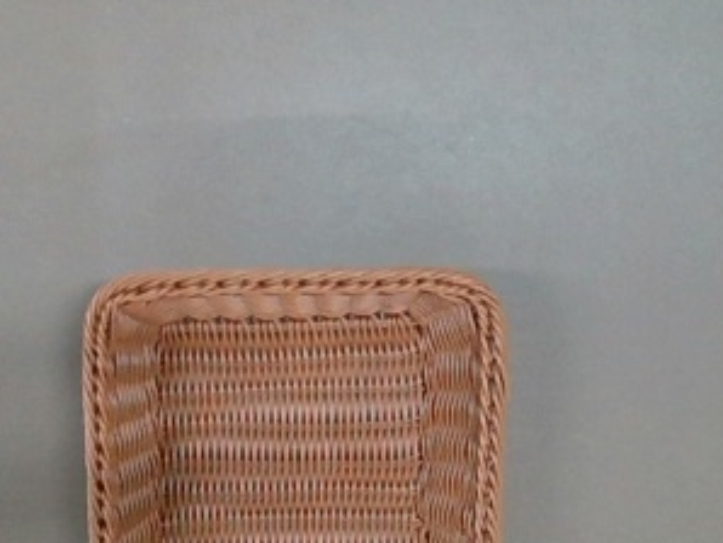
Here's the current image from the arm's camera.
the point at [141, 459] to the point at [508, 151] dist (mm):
298
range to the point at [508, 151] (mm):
603
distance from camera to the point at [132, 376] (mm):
557
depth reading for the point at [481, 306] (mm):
550
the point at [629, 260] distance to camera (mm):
614
